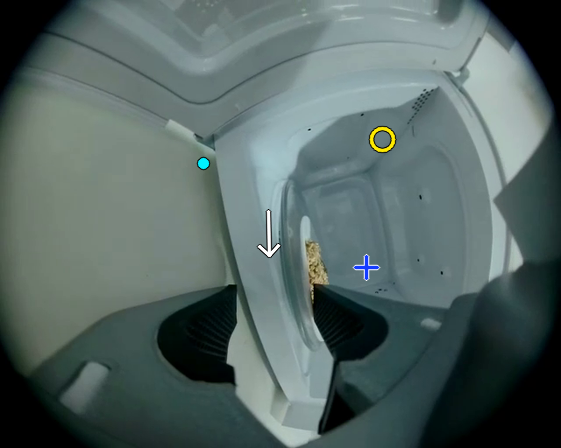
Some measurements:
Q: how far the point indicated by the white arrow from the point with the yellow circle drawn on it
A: 0.219 metres
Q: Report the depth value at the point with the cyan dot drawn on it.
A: 0.103 metres
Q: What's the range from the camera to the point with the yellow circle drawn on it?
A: 0.144 metres
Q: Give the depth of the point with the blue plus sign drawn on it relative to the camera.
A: 0.282 metres
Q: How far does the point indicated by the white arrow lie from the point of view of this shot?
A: 0.091 metres
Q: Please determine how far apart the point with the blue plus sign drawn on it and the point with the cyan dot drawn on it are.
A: 0.373 metres
